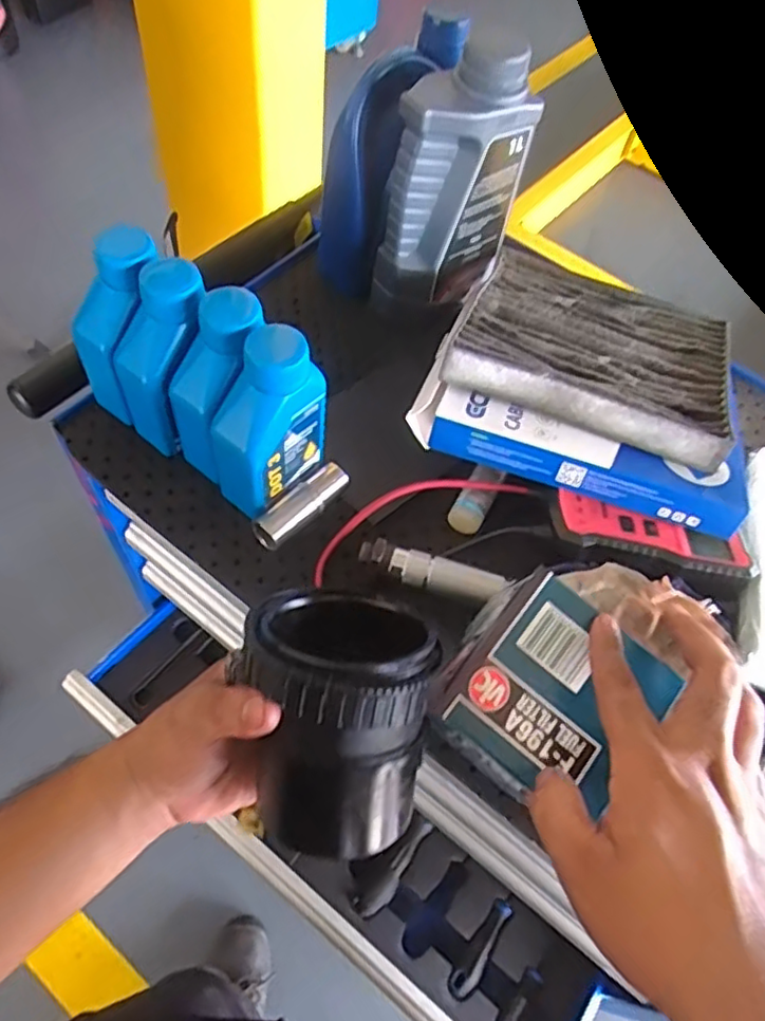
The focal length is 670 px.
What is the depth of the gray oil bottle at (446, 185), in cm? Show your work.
Edges: (497, 29), (407, 308)
Physical size ≈ 24.3 cm
Apparent size = √((497 − 407)² + (308 − 29)²) = 293 px
Distance = focal length × physical size ÷ apparent size = 670 × 24.3 ÷ 293 = 55.6 cm
